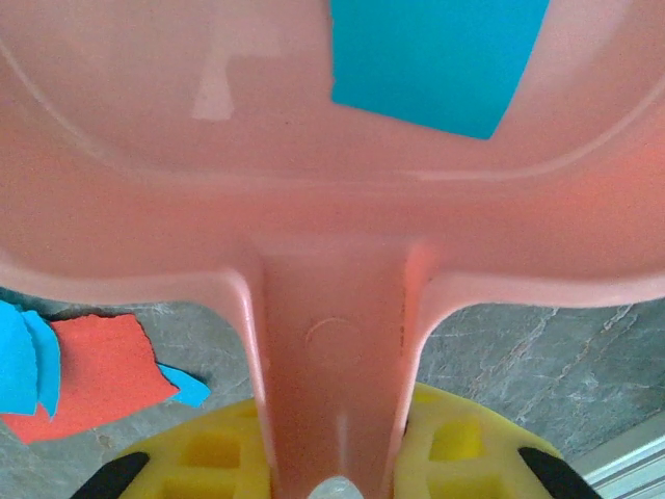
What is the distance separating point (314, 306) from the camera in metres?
0.063

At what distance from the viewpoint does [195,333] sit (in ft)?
0.419

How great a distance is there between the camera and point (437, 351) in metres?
0.139

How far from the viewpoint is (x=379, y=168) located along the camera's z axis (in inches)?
3.30

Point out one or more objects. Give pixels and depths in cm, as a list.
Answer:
- blue scrap [431, 62]: 7.3 cm
- handle [333, 364]: 6.7 cm

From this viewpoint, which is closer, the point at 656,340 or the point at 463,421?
the point at 463,421

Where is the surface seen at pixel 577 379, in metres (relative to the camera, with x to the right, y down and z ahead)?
(0.096, 0.050, 0.155)

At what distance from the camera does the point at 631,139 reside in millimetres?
77

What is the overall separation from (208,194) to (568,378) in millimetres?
150

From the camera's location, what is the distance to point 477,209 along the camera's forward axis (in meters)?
0.076

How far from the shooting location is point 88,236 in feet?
0.206

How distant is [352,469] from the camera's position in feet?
0.249

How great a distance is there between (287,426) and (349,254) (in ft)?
0.108

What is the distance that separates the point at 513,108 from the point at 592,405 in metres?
0.148

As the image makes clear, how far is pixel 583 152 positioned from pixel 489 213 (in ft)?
0.085

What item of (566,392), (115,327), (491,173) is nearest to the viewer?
(491,173)

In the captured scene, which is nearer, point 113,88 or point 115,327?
point 113,88

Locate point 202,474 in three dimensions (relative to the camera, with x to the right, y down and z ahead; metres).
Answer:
(-0.019, 0.034, 0.061)
